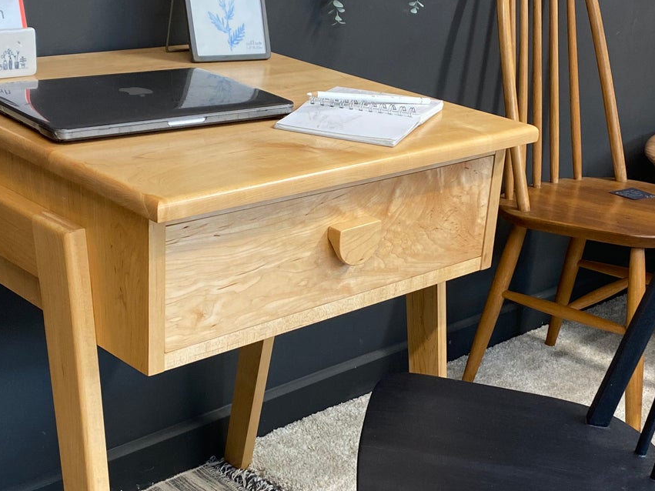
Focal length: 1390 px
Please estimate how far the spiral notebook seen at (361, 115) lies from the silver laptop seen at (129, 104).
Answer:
My estimate is 0.9 feet.
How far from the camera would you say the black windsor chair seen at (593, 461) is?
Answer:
I'd estimate 5.1 feet.
